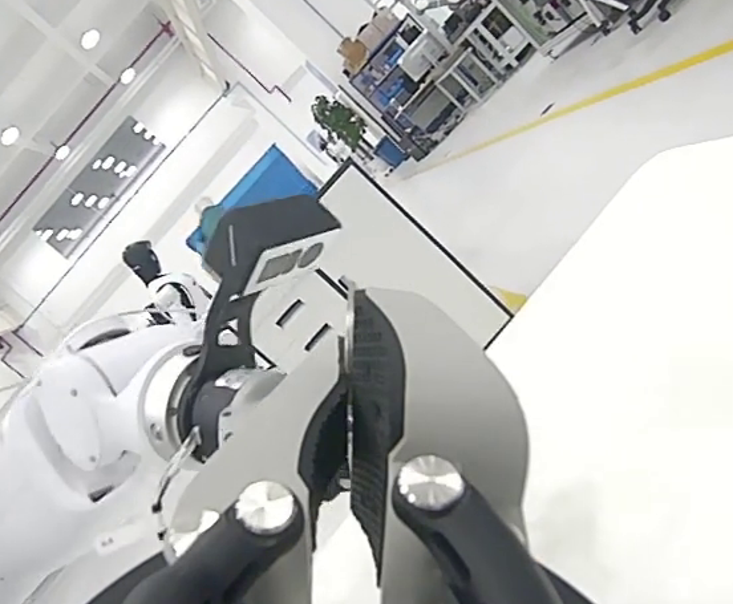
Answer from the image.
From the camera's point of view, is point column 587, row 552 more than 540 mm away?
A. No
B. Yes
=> A.
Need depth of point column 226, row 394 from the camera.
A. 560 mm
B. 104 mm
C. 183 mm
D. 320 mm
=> D.
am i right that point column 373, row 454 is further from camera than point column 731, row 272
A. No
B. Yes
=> A.
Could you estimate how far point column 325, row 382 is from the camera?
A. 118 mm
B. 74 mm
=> A.
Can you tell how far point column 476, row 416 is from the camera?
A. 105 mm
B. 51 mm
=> A.
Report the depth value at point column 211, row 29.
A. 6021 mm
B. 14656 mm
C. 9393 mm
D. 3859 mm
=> A.
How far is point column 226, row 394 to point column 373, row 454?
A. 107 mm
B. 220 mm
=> B.
